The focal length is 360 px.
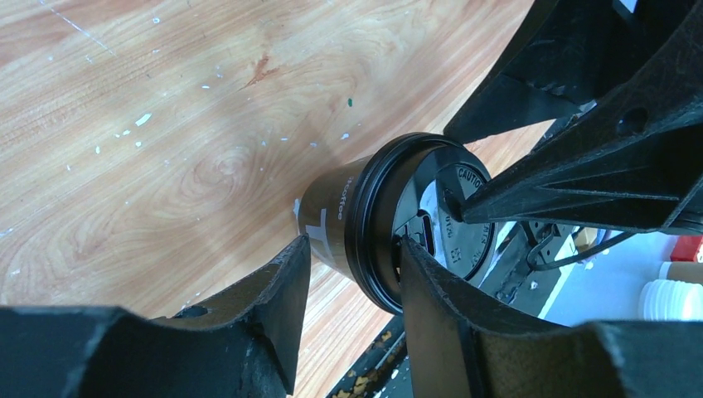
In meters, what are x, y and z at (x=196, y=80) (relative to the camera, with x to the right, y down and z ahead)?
(-0.092, -0.069, 0.202)

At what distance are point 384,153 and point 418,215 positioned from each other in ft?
0.103

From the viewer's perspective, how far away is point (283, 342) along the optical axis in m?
0.090

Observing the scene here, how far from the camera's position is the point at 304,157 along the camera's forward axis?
0.787ft

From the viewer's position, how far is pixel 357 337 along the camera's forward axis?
0.265m

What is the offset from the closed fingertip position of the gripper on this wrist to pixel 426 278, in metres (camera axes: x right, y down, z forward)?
(0.020, 0.003, -0.051)

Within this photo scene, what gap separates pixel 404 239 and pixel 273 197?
11.7 cm

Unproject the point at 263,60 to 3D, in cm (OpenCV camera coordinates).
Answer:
(-5.9, -8.9, 22.4)

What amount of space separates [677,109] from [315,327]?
0.220 metres

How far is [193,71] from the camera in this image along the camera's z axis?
0.201 metres

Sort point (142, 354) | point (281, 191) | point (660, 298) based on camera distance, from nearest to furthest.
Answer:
point (142, 354)
point (281, 191)
point (660, 298)

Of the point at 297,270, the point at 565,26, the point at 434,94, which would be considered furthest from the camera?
the point at 434,94

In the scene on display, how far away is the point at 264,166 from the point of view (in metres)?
0.225

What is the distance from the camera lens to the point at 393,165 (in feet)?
0.517

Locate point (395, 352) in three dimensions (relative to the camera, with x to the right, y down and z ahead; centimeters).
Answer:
(3.1, 12.7, 30.3)

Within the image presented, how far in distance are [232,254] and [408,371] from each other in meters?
0.178

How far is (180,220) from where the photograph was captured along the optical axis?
19.9 centimetres

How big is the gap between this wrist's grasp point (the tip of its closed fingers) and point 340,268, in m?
0.033

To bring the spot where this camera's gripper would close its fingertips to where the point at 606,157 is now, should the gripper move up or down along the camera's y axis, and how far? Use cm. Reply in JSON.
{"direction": "up", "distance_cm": 3.4}

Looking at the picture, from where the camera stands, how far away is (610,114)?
0.114 meters

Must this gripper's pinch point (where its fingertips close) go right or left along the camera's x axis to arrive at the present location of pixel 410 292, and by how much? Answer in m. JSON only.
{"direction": "right", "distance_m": 0.018}

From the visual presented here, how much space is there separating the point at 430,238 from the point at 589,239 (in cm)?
41.1

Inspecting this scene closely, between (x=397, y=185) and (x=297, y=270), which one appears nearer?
(x=297, y=270)

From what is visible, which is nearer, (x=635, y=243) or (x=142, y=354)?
(x=142, y=354)

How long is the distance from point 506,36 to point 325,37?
8.56 inches

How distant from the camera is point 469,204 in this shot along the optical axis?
0.161 meters

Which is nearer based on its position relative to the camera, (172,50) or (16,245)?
(16,245)
